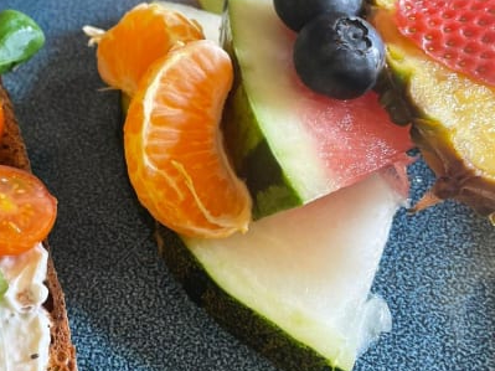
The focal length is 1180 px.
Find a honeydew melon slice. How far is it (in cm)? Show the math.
Position in the image: (300, 278)
Edges: (206, 310), (382, 251)
Span in the image = √((382 - 206)² + (310 - 251)²) = 186 px
Physical span ≈ 5.2 cm
Depth = focal length · physical span / span in the image = 1180 · 5.2 / 186 = 33.0 cm
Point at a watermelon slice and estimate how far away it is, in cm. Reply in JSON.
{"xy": [295, 118], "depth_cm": 33.1}
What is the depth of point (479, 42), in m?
0.33
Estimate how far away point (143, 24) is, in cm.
37.0
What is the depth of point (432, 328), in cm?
32.5
